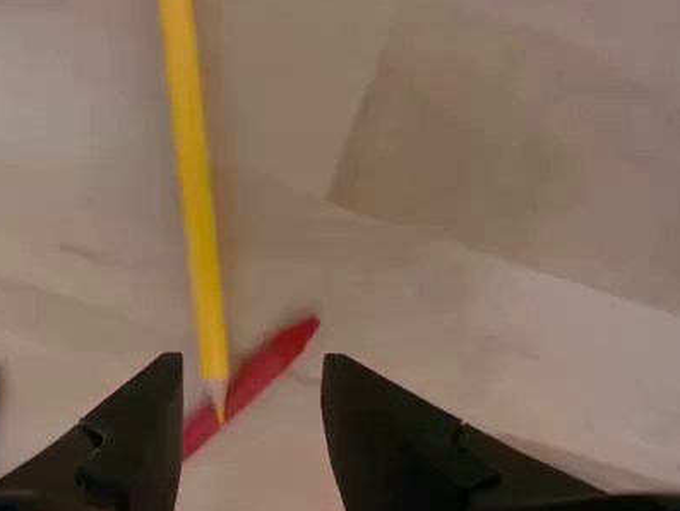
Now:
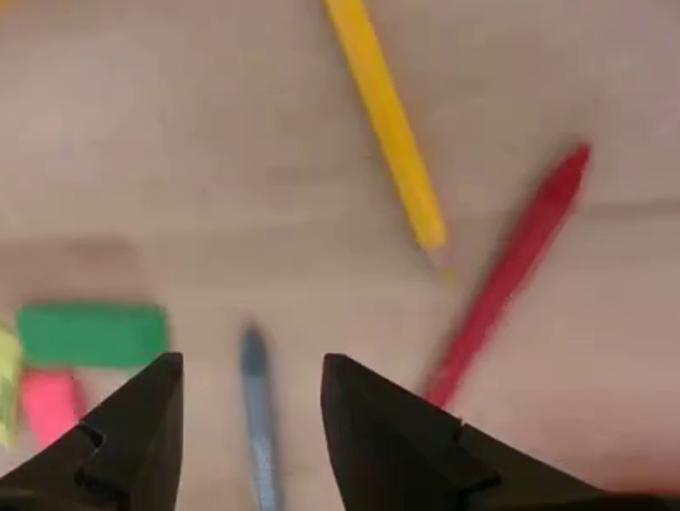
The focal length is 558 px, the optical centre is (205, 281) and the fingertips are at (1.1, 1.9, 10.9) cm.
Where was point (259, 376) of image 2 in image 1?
out of view
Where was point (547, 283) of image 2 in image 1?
[252, 418]
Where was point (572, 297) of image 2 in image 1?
[272, 435]
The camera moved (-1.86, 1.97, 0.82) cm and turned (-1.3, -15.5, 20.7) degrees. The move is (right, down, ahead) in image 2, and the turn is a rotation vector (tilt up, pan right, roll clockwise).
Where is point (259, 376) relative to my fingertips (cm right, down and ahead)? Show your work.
Same point in image 1: out of view, so can't triangulate
Depth ≈ 16.7 cm
Right of the camera = (x − centre x) × depth / focal length = (259 − 205) × 16.7 / 558 = 1.6 cm
Down from the camera = (y − centre y) × depth / focal length = (376 − 281) × 16.7 / 558 = 2.8 cm
Offset = (right, down, depth) − fingertips = (1.6, 2.8, 16.7) − (1.1, 1.9, 10.9) = (0.5, 0.9, 5.8) cm
Is that point where the fingertips would close? no
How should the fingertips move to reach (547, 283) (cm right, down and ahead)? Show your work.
Same point in image 1: (252, 418)
Lens distortion: small
Corrected for the turn = (252, 418) rotated by (1.3, 15.5, -20.7) degrees = (455, 359)
Disparity in x = 455 − 547 = -92 px
Pixels from centre = 455 − 205 = 250 px
Depth = (focal length × move right − pixels from centre × move ahead) / disparity = (558 × (-1.86) − 250 × 0.82) / (-92) = (-1037.88 − 205) / (-92) = -1242.88 / (-92) = 13.5 cm
Right of the camera = (x − centre x) × depth / focal length = (547 − 205) × 13.5 / 558 = 8.3 cm
Down from the camera = (y − centre y) × depth / focal length = (283 − 281) × 13.5 / 558 = 0.0 cm
Offset = (right, down, depth) − fingertips = (8.3, 0.0, 13.5) − (1.1, 1.9, 10.9) = (7.2, -1.9, 2.6) cm
Is that point where the fingertips would close? no
